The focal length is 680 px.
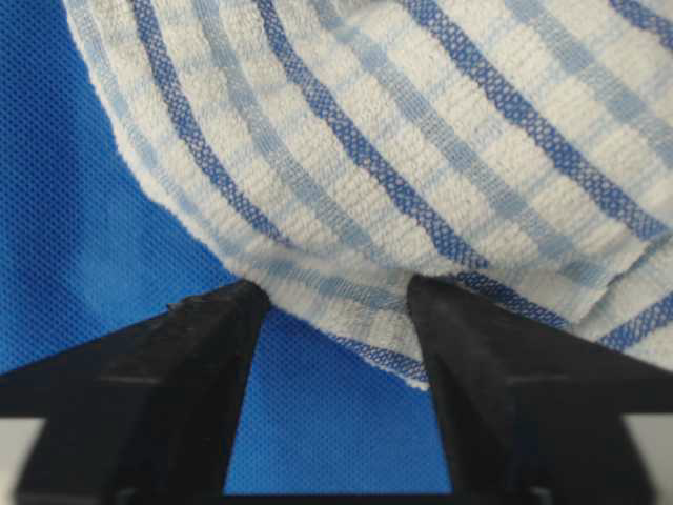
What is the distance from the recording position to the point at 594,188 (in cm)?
11.7

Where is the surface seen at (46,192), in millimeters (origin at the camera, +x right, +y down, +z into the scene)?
(-71, -18, 170)

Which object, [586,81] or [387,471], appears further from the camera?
[387,471]

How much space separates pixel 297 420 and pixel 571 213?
0.089 meters

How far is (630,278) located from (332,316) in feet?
0.230

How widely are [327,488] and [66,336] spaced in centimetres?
7.8

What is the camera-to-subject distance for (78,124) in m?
0.169

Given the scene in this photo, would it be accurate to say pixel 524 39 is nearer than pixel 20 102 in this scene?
Yes

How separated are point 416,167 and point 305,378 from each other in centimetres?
6.4

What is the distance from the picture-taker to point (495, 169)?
0.139 meters

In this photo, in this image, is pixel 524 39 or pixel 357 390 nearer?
pixel 524 39

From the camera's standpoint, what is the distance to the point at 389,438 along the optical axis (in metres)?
0.179

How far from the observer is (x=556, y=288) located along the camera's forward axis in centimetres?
15.6

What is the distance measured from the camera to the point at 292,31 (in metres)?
0.130

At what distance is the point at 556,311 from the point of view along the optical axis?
0.515 feet

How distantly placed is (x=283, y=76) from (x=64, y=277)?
0.082 meters

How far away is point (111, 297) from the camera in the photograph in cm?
17.3

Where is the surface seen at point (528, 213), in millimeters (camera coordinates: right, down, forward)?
(40, -10, 140)

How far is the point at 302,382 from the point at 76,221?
0.230 ft

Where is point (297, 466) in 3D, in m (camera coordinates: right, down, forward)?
(-0.009, 0.054, 0.180)

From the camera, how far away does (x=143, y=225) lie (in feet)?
0.564
